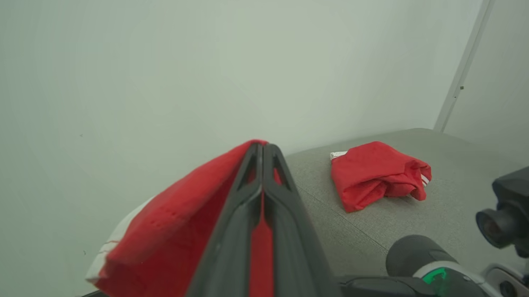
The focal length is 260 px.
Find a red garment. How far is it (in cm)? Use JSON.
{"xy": [375, 172], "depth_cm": 52.0}
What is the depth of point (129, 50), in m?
0.44
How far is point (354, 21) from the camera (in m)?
0.76
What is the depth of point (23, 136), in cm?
39.0
